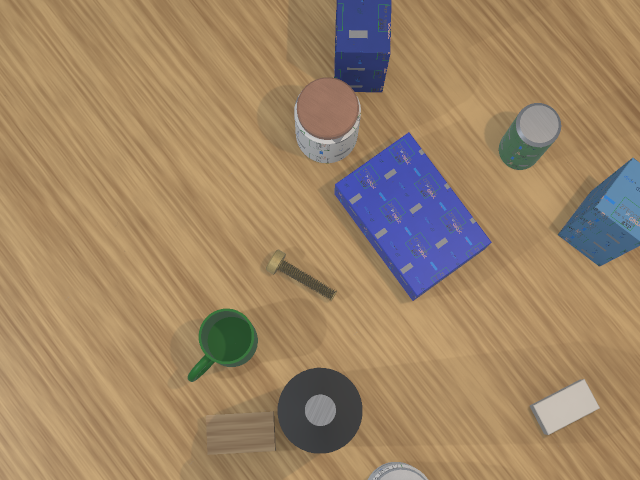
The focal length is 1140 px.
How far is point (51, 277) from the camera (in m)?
1.426
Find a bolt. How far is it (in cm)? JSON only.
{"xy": [297, 274], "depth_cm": 140.6}
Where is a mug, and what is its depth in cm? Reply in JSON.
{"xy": [225, 341], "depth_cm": 141.0}
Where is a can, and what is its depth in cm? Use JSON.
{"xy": [529, 136], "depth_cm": 131.8}
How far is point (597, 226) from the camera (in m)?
1.295
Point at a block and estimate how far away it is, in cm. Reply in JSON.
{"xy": [564, 407], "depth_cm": 137.7}
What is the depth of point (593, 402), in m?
1.378
